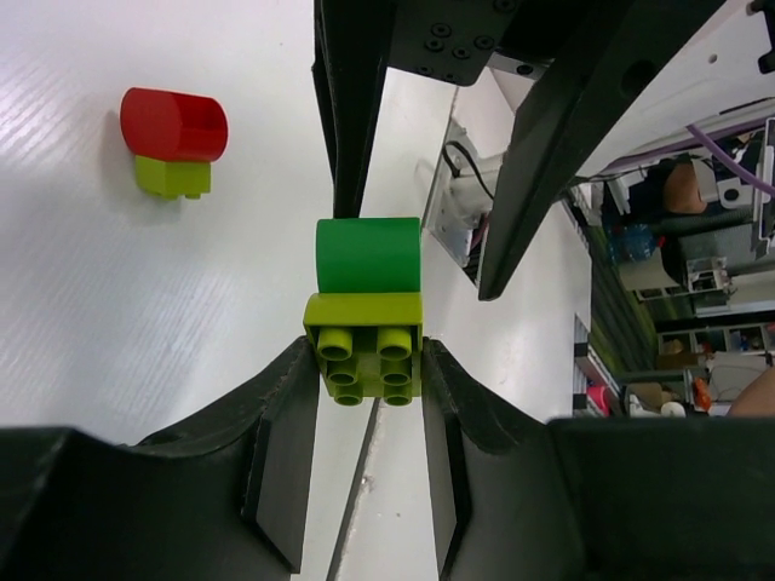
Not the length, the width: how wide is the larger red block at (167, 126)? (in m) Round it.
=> 0.04 m
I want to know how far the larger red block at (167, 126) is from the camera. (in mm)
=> 262 mm
